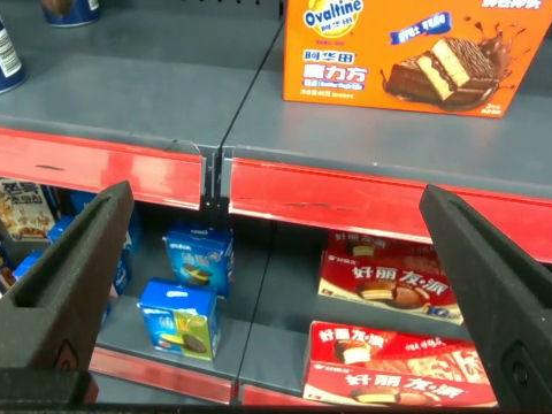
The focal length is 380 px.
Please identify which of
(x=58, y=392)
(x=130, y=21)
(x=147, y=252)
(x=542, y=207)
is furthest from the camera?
(x=147, y=252)

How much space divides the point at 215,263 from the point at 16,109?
39.1 centimetres

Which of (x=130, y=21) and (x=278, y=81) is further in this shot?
(x=130, y=21)

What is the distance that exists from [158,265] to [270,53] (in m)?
0.494

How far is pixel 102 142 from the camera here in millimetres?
283

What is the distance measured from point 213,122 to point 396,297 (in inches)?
19.92

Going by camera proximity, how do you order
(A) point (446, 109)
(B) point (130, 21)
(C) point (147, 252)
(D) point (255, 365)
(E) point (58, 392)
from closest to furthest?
(E) point (58, 392) < (A) point (446, 109) < (B) point (130, 21) < (D) point (255, 365) < (C) point (147, 252)

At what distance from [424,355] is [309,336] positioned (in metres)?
0.147

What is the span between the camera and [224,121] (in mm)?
301

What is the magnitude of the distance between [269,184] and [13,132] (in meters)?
0.209

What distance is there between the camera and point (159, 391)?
61.1cm

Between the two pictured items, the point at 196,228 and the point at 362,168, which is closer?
the point at 362,168

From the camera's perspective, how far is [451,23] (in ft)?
0.914

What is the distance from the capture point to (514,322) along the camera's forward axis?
0.083 metres

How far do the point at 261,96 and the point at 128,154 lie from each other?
0.128 metres

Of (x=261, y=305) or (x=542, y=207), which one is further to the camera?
(x=261, y=305)

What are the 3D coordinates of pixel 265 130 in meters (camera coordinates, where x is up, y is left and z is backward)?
(0.060, 0.009, -0.294)

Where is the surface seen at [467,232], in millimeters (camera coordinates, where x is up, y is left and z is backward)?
(-7, -51, -104)

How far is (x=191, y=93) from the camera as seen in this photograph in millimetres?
333

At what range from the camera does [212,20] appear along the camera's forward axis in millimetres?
477

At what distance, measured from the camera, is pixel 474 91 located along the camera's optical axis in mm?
317

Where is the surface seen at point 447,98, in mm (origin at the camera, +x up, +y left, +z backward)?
(91, -143, -323)

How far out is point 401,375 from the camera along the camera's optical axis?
478 millimetres
